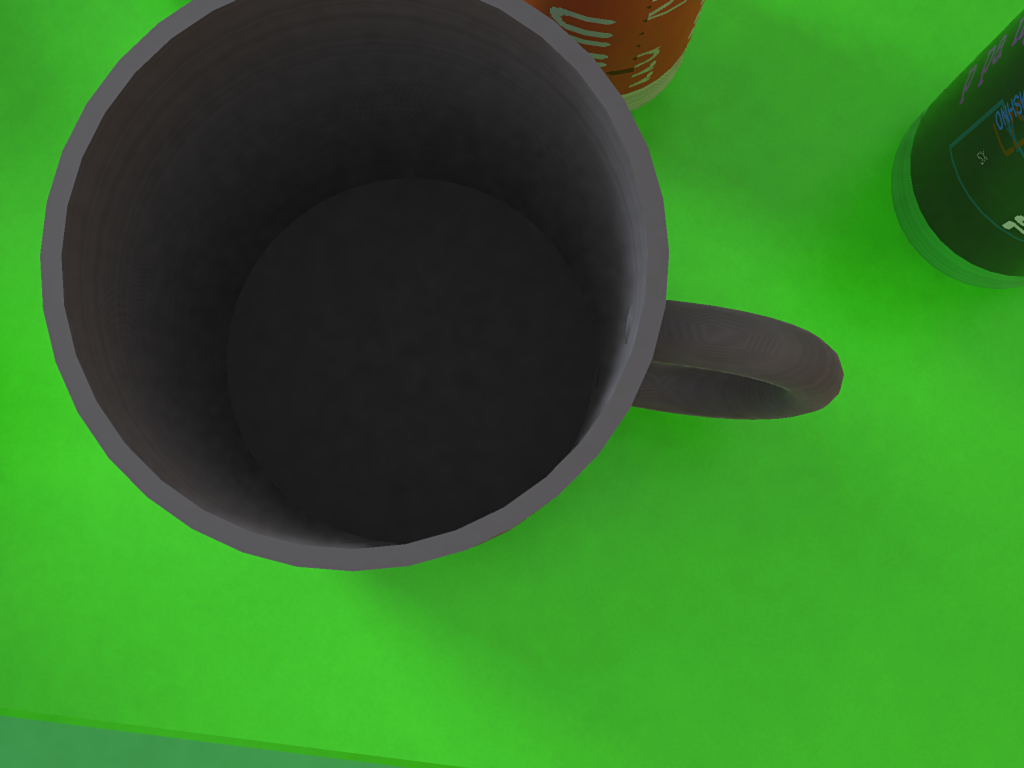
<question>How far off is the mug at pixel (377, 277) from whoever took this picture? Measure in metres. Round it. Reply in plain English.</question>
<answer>It's 0.30 m away.</answer>
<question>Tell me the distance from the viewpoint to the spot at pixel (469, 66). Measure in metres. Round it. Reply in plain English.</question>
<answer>About 0.22 m from the camera.</answer>
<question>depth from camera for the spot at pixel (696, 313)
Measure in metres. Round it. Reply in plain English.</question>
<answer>I'd estimate 0.20 m.</answer>
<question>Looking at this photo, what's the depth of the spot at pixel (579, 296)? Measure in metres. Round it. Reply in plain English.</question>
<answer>The depth is 0.30 m.</answer>
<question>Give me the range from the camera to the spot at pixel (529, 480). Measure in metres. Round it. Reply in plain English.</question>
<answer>Close to 0.29 m.</answer>
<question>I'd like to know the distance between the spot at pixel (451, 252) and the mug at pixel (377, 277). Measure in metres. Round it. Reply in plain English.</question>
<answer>It comes to 0.02 m.</answer>
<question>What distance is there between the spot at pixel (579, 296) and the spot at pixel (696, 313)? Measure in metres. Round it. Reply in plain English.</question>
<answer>Close to 0.10 m.</answer>
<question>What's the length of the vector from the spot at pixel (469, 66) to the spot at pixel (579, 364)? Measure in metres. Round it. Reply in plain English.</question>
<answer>About 0.09 m.</answer>
